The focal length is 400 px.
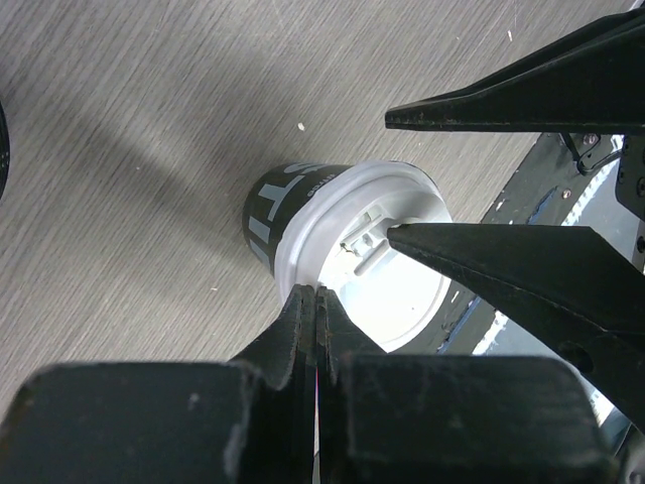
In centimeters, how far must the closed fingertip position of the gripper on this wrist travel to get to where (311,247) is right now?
1.7

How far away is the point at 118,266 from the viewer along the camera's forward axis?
217mm

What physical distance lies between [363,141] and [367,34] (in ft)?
0.213

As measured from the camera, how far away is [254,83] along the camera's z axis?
22.0 cm

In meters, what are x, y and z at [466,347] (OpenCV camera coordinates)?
(0.146, 0.105, 0.402)

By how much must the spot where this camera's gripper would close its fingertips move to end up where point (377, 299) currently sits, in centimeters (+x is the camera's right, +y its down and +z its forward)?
(2.7, 0.7, 2.8)

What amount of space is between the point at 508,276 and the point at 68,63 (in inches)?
8.02

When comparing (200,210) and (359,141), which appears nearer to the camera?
(200,210)

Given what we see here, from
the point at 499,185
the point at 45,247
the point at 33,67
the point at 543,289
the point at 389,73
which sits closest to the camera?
the point at 543,289

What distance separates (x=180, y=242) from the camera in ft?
0.754

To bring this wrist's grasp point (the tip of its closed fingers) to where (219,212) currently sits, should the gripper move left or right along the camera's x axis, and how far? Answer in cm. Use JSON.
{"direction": "left", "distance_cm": 5.8}

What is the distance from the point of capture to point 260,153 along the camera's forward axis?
0.235 metres

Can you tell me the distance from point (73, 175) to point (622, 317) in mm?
226

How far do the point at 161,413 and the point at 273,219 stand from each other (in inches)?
6.26

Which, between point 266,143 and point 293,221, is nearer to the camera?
point 293,221

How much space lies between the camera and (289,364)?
0.075m

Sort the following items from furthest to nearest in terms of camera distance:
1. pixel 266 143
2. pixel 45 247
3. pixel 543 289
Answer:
pixel 266 143
pixel 45 247
pixel 543 289

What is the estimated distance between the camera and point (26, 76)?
6.78 inches

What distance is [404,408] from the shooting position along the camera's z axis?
32 mm

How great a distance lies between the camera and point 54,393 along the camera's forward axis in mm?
32

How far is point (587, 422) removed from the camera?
0.031m

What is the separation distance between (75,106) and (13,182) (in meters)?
0.045

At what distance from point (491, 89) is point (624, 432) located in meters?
1.061

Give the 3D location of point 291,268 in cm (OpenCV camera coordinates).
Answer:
(-1.3, 1.0, 15.7)

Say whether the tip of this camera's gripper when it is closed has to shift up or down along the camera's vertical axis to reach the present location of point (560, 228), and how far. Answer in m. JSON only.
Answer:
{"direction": "up", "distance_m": 0.024}

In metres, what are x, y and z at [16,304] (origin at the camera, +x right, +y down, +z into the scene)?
(-0.156, 0.031, 0.199)

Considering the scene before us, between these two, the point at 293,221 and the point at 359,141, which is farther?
the point at 359,141
